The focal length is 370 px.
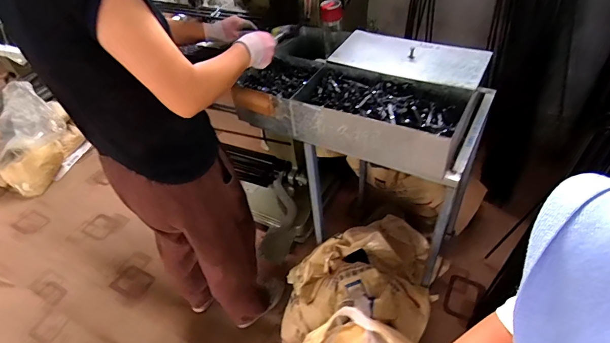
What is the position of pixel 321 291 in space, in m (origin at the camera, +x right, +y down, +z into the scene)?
(0.052, 0.380, 1.169)

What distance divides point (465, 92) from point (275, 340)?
3.671 ft

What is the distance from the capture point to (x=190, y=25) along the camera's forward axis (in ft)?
3.382

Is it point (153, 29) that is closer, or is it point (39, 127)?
point (153, 29)

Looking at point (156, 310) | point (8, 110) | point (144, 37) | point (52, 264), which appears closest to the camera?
point (144, 37)

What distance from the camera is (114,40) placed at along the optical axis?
60.0 centimetres

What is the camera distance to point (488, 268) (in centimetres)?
151.0

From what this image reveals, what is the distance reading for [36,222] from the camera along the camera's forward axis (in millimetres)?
1961

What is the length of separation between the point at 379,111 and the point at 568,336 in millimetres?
703

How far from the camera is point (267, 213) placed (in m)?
1.775

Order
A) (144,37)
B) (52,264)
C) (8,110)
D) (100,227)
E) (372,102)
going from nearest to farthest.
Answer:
1. (144,37)
2. (372,102)
3. (52,264)
4. (100,227)
5. (8,110)

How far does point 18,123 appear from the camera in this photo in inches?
84.89

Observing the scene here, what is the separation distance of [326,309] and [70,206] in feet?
5.441

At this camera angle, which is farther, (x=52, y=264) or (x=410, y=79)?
(x=52, y=264)

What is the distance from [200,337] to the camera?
4.700 ft

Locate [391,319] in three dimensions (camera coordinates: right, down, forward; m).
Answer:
(0.232, 0.401, 0.997)

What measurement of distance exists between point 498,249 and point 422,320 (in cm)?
61.6

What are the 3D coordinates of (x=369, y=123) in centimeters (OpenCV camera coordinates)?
(14.6, -10.9, 84.0)

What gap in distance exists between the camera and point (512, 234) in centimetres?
146.4

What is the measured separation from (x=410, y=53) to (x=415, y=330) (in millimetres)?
807

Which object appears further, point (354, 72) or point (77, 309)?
point (77, 309)

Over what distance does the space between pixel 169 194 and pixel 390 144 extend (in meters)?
0.528

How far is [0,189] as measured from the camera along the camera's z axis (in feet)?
7.059
